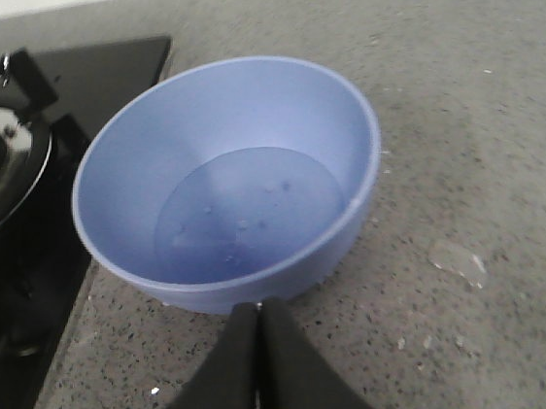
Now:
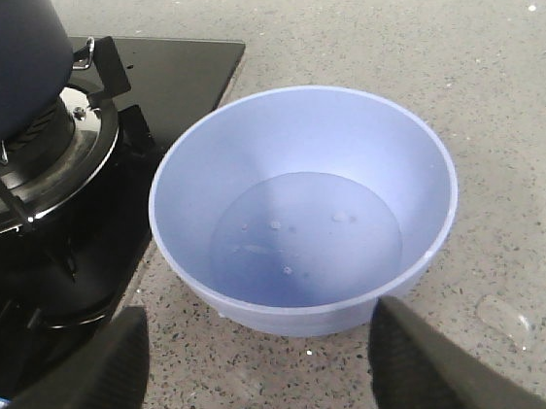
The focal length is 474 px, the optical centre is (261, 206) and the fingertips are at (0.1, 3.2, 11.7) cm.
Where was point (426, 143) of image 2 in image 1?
[344, 96]
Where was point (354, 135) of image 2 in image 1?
[280, 103]
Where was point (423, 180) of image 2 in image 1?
[349, 133]
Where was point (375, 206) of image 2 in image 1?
[313, 170]
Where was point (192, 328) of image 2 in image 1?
[148, 325]
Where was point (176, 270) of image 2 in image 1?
[111, 269]
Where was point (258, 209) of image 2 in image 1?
[199, 194]
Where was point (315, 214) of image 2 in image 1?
[256, 188]
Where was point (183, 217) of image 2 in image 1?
[118, 215]
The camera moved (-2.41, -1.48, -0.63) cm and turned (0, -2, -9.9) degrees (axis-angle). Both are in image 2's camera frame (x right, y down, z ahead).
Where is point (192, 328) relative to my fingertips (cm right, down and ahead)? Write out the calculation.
Same point in image 1: (148, 325)
Lens distortion: small
Corrected for the turn = (148, 325) rotated by (0, 2, 9.9) degrees = (147, 304)
Parallax in x = 147 − 192 = -45 px
Pixels from centre = 147 − 261 = -114 px
Depth = (focal length × move right − pixels from centre × move ahead) / parallax = (474 × (-2.41) − (-114) × (-0.63)) / (-45) = (-1142.34 − 71.82) / (-45) = -1214.16 / (-45) = 27.0 cm
Right of the camera = (x − centre x) × depth / focal length = (192 − 261) × 27.0 / 474 = -3.9 cm
Down from the camera = (y − centre y) × depth / focal length = (328 − 206) × 27.0 / 474 = 6.9 cm
From the fingertips = (right, down, depth) − fingertips = (-3.9, 6.9, 27.0) − (0.1, 3.2, 11.7) = (-4.0, 3.7, 15.3) cm
Would closing now pinch that exact spot? no
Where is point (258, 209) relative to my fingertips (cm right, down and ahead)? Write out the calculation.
Same point in image 1: (199, 194)
Lens distortion: small
Corrected for the turn = (199, 194) rotated by (0, 2, 9.9) degrees = (219, 185)
Parallax in x = 219 − 258 = -39 px
Pixels from centre = 219 − 261 = -42 px
Depth = (focal length × move right − pixels from centre × move ahead) / parallax = (474 × (-2.41) − (-42) × (-0.63)) / (-39) = (-1142.34 − 26.46) / (-39) = -1168.8 / (-39) = 30.0 cm
Right of the camera = (x − centre x) × depth / focal length = (258 − 261) × 30.0 / 474 = -0.2 cm
Down from the camera = (y − centre y) × depth / focal length = (209 − 206) × 30.0 / 474 = 0.2 cm
From the fingertips = (right, down, depth) − fingertips = (-0.2, 0.2, 30.0) − (0.1, 3.2, 11.7) = (-0.3, -3.0, 18.3) cm
Would closing now pinch that exact spot? no
